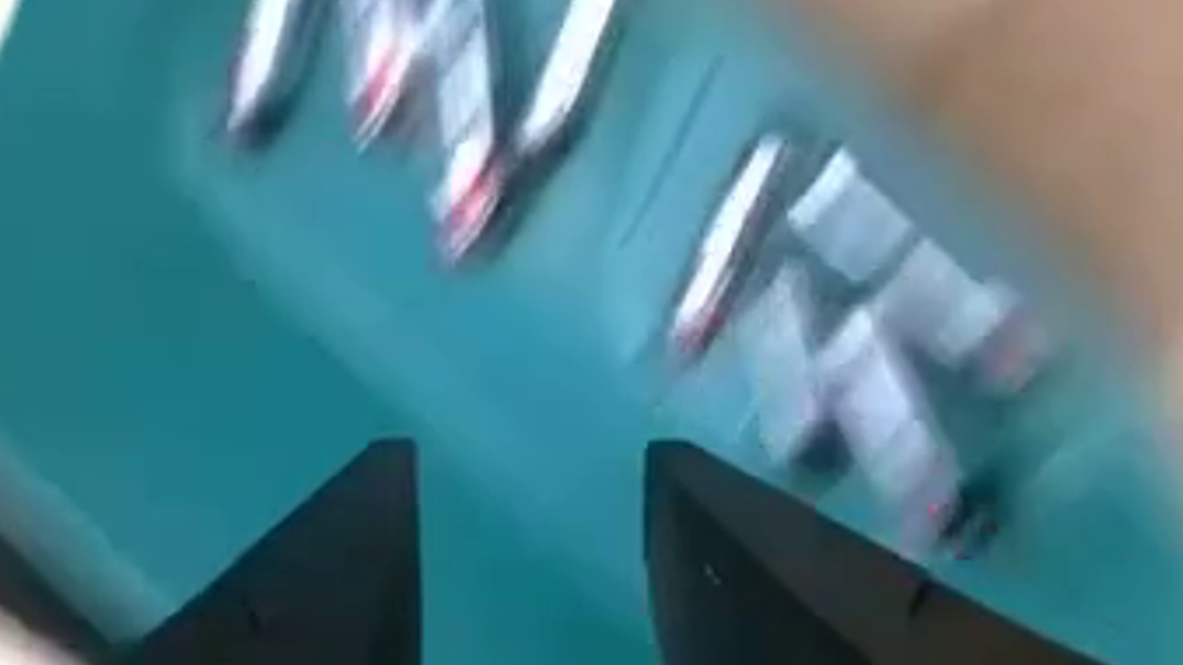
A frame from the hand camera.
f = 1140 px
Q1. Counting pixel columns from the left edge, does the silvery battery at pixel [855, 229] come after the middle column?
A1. yes

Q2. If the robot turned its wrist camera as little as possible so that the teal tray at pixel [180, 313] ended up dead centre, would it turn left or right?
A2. left

